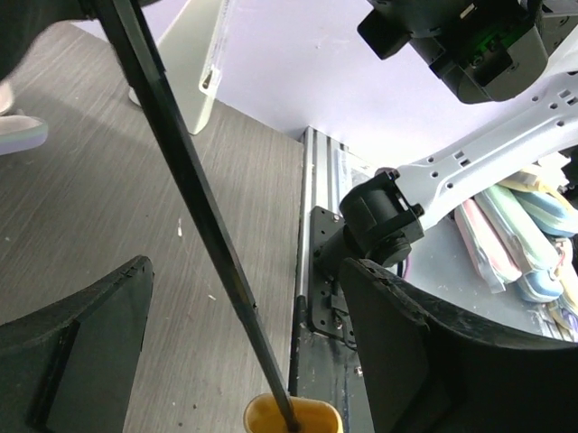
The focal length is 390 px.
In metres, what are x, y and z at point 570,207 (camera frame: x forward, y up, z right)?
(0.709, 0.017, 0.491)

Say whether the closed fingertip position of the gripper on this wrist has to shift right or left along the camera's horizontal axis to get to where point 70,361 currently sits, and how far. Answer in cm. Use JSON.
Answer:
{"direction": "left", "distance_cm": 3.2}

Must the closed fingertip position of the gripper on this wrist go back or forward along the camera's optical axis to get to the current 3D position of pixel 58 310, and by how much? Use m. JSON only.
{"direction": "back", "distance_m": 0.060}

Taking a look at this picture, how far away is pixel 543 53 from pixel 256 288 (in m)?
0.329

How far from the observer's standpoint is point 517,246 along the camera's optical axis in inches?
27.10

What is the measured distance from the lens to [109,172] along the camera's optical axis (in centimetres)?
42.8

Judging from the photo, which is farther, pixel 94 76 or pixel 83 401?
pixel 94 76

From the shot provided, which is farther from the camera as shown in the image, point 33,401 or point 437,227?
point 437,227

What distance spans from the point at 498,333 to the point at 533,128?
0.377 m

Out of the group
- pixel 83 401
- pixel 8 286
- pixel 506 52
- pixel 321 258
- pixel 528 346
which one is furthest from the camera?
pixel 321 258

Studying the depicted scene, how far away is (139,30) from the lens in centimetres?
7.6

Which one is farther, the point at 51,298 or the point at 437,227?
the point at 437,227

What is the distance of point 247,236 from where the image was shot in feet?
1.568

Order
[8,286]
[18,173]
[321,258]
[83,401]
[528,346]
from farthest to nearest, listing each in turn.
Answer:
[321,258] → [18,173] → [8,286] → [83,401] → [528,346]

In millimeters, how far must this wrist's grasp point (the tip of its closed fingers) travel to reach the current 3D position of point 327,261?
342

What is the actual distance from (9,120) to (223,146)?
0.887 feet

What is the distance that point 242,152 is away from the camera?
22.71 inches

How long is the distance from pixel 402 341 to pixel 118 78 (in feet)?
1.839

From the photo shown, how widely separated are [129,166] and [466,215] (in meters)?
0.602

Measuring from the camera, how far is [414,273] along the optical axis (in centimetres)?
61.4

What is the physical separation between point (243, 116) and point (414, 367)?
0.591 m

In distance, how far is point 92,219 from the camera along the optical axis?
1.251ft

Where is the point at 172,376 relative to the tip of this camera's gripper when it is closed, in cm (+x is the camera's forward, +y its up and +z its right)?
(18.3, -12.1, -8.9)

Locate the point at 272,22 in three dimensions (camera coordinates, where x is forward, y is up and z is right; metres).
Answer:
(0.591, 0.296, -0.026)

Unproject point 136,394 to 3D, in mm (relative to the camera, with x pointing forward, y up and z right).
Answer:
(308, -145, -124)

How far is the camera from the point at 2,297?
297 millimetres

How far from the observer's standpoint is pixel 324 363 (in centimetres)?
42.4
